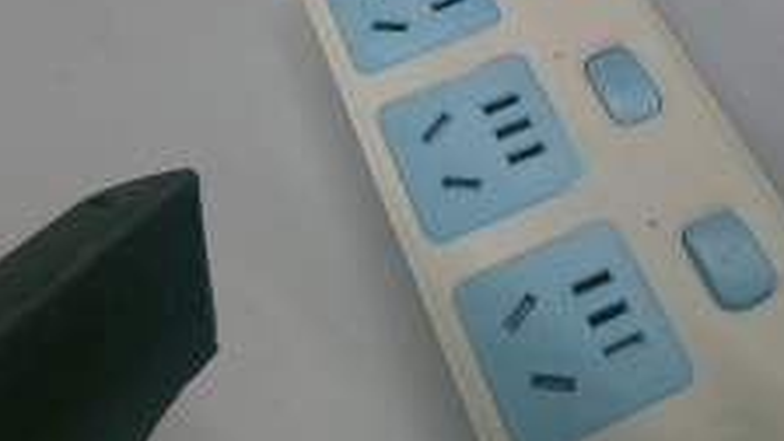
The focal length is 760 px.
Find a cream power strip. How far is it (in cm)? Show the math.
Position in the image: (593, 201)
Opposite edges: (423, 302), (758, 168)
Span in pixels = sqrt((758 - 423)^2 + (302 - 168)^2) = 361 px
True span ≈ 7.0 cm
Depth = focal length * true span / span in pixels = 760 * 7.0 / 361 = 14.7 cm
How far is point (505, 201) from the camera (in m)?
0.149
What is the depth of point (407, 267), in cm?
17.5
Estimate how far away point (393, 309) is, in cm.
17.0
